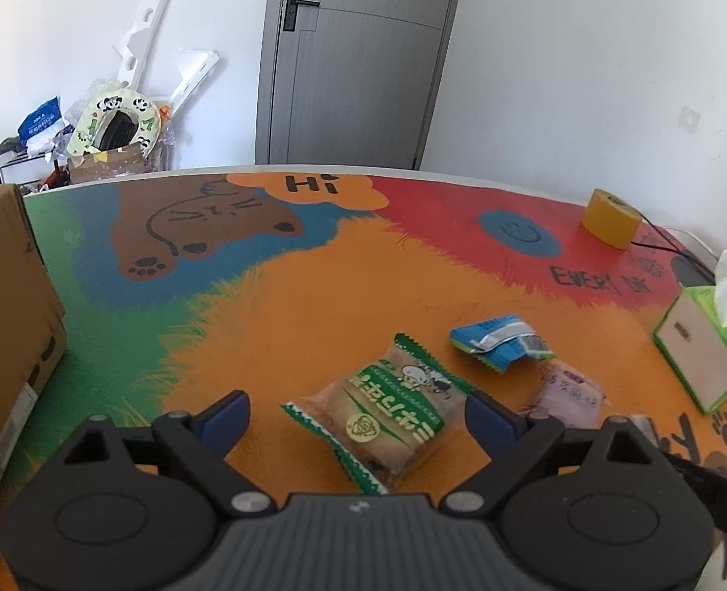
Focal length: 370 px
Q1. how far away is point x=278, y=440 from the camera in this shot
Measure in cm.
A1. about 14.8 cm

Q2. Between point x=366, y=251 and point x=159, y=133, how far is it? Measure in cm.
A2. about 137.5 cm

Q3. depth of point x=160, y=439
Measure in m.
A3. about 0.077 m

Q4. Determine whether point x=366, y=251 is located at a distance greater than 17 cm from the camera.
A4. yes

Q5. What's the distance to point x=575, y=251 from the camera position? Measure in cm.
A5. about 34.5 cm

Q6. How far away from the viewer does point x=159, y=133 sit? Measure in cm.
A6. about 119.3 cm

